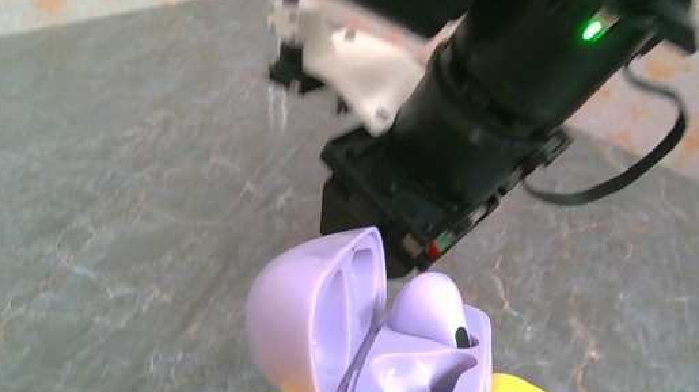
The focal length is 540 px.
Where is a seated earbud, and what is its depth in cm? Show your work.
Position in the image: (428, 312)
Edges: (398, 297), (463, 315)
Span in the image = √((463 - 398)² + (315 - 297)²) = 67 px
True span ≈ 1.2 cm
Distance = focal length · true span / span in the image = 540 · 1.2 / 67 = 9.7 cm
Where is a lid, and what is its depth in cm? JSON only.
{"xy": [319, 299], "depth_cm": 7.2}
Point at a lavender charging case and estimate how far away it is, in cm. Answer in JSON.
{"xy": [411, 391], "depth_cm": 8.0}
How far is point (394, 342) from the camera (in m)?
0.087
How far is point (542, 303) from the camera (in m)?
0.391
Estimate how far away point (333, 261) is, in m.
0.079
